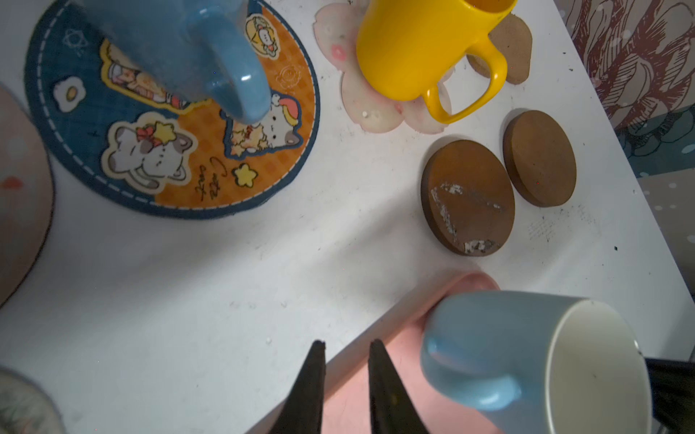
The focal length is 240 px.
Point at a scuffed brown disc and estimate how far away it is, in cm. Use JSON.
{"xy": [467, 193], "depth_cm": 23.5}
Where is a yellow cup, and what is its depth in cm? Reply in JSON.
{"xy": [416, 37], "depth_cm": 16.3}
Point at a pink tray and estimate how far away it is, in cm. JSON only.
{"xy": [445, 416], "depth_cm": 20.3}
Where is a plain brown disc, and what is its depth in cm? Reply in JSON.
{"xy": [510, 37], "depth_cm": 30.3}
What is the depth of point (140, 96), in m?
0.163
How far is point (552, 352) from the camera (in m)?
0.113
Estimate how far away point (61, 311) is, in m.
0.137
